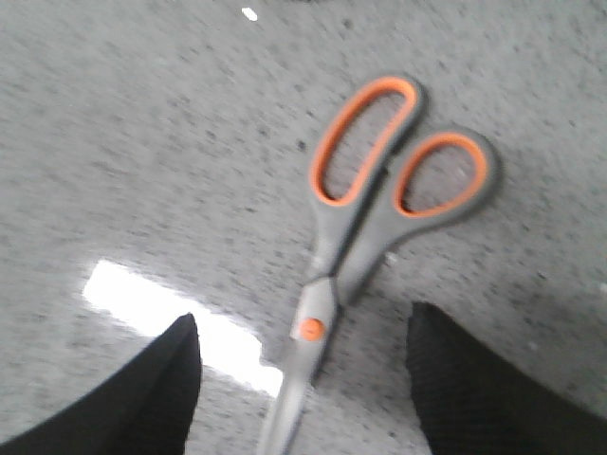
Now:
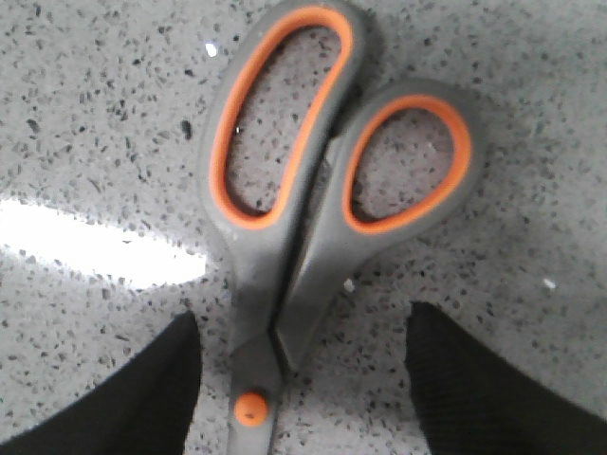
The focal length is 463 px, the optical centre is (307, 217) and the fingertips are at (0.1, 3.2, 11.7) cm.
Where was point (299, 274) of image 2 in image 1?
[357, 240]
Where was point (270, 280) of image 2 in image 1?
[337, 242]
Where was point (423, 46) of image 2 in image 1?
[462, 110]
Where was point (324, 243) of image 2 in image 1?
[377, 220]
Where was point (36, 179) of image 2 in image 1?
[206, 166]
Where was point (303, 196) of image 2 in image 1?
[369, 192]
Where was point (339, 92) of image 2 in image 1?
[401, 129]
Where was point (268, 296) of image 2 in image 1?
[334, 252]
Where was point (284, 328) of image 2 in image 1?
[341, 277]
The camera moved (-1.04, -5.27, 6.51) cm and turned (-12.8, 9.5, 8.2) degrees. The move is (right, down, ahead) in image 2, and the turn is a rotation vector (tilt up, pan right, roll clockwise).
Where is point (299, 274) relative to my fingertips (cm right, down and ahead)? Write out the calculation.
Same point in image 1: (357, 240)
Lens distortion: small
Without the rotation = (357, 240) rotated by (12.8, -9.5, -8.2) degrees = (275, 134)
Disparity in y = 134 - 274 = -140 px
Pixels from centre = 134 - 217 = -83 px
Depth = (focal length * move down - pixels from centre * move ahead) / disparity = (463 * (-5.27) - (-83) * 6.51) / (-140) = (-2440.01 - (-540.33)) / (-140) = -1899.68 / (-140) = 13.6 cm
Right of the camera = (x - centre x) * depth / focal length = (299 - 307) * 13.6 / 463 = -0.2 cm
Down from the camera = (y - centre y) * depth / focal length = (274 - 217) * 13.6 / 463 = 1.7 cm
From the fingertips = (right, down, depth) - fingertips = (-0.2, 1.7, 13.6) - (0.1, 3.2, 11.7) = (-0.3, -1.5, 1.9) cm
Between the fingers? no
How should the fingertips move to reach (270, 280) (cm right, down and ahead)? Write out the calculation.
Same point in image 1: (337, 242)
Lens distortion: small
Without the rotation = (337, 242) rotated by (12.8, -9.5, -8.2) degrees = (256, 139)
Disparity in y = 139 - 280 = -141 px
Pixels from centre = 139 - 217 = -78 px
Depth = (focal length * move down - pixels from centre * move ahead) / disparity = (463 * (-5.27) - (-78) * 6.51) / (-141) = (-2440.01 - (-507.78)) / (-141) = -1932.23 / (-141) = 13.7 cm
Right of the camera = (x - centre x) * depth / focal length = (270 - 307) * 13.7 / 463 = -1.1 cm
Down from the camera = (y - centre y) * depth / focal length = (280 - 217) * 13.7 / 463 = 1.9 cm
From the fingertips = (right, down, depth) - fingertips = (-1.1, 1.9, 13.7) - (0.1, 3.2, 11.7) = (-1.2, -1.3, 2.0) cm
Between the fingers? no
